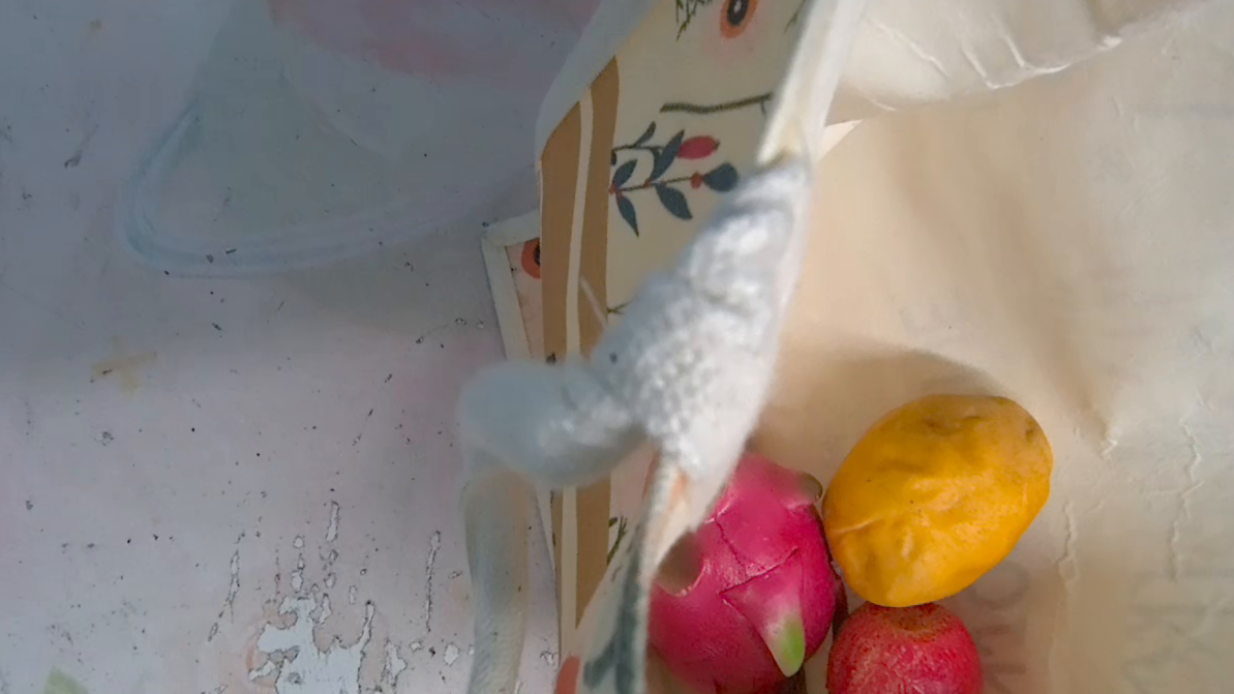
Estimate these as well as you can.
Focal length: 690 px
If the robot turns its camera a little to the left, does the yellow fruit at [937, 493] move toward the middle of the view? no
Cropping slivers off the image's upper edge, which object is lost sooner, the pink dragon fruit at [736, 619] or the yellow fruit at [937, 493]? the yellow fruit
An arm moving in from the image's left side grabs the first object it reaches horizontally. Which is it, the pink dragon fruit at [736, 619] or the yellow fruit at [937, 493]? the pink dragon fruit
